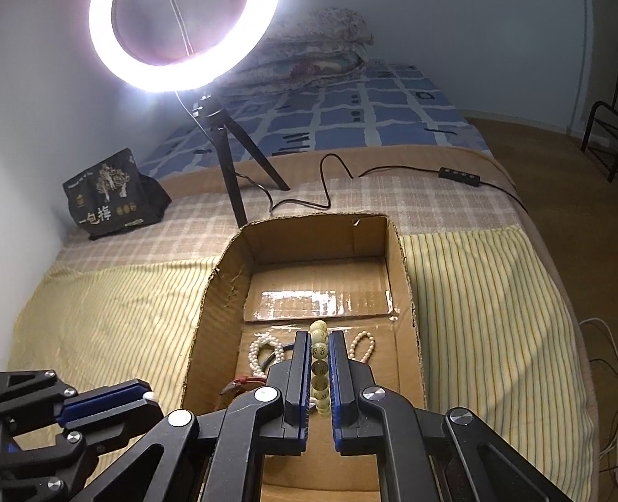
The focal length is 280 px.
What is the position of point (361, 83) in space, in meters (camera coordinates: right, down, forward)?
(0.190, -0.631, 0.909)

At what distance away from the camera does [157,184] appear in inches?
18.33

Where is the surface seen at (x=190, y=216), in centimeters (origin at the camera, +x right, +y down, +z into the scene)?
(-20.4, -6.1, 45.4)

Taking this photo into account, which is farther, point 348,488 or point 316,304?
point 316,304

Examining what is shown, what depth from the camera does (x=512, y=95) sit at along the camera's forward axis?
1.127 meters

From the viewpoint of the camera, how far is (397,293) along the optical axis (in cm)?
24.5

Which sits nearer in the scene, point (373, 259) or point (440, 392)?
point (440, 392)

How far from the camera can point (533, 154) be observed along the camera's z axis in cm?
101.0

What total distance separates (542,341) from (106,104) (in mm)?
1103

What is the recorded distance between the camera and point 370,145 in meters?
0.534

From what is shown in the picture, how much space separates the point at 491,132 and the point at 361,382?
1608 millimetres

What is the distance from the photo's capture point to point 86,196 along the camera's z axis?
434 millimetres

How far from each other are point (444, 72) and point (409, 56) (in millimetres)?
210

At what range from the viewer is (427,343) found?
233 mm

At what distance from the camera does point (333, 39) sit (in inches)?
30.62

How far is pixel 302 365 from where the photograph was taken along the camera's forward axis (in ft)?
0.301

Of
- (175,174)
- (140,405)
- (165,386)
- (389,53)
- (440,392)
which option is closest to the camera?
(140,405)

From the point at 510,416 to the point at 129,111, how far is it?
1.138 metres

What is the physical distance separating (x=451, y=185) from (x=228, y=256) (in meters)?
0.334

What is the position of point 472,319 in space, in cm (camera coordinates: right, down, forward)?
(16.0, 6.5, 23.6)

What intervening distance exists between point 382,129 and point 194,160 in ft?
1.519

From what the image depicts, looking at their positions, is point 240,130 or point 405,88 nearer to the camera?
point 240,130

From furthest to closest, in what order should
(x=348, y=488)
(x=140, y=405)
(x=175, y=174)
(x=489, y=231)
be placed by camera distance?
(x=175, y=174)
(x=489, y=231)
(x=348, y=488)
(x=140, y=405)
